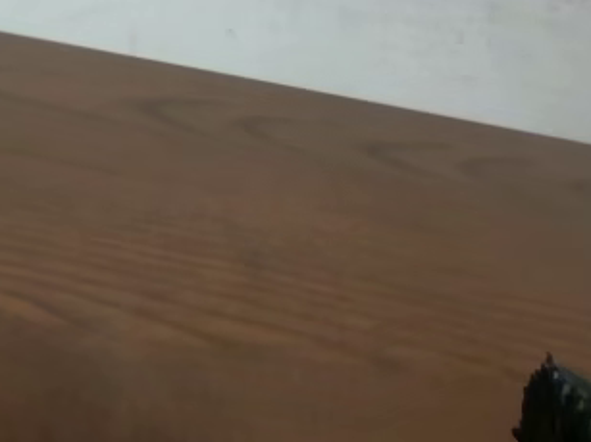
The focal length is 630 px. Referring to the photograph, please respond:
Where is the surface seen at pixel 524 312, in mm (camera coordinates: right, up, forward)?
(145, -58, 416)

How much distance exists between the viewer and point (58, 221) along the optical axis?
1.215ft

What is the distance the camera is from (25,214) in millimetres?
367

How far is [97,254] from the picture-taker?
0.36 metres

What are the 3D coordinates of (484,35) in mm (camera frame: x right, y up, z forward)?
(181, 180, 607)

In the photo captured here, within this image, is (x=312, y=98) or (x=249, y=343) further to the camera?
(x=312, y=98)

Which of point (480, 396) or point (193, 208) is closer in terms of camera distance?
point (480, 396)

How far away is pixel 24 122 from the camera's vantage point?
0.45 meters

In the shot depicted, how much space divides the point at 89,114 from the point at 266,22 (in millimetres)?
198

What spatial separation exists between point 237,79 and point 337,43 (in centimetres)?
10.3

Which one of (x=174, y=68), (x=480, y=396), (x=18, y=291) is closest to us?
(x=18, y=291)

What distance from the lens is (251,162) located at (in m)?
0.48

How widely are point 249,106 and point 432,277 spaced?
236mm

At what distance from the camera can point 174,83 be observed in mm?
563

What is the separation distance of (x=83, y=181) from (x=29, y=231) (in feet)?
0.21

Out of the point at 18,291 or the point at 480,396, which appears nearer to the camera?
the point at 18,291

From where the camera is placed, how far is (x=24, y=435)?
0.26 m

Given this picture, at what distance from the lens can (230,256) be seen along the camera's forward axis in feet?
1.26

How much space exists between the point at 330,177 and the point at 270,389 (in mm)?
219

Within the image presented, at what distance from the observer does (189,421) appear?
28.6cm

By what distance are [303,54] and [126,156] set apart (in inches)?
9.23

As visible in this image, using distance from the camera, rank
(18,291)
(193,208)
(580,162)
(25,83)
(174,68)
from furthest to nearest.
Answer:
(580,162) → (174,68) → (25,83) → (193,208) → (18,291)

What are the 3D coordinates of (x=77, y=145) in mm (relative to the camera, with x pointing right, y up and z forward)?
(-159, 55, 441)
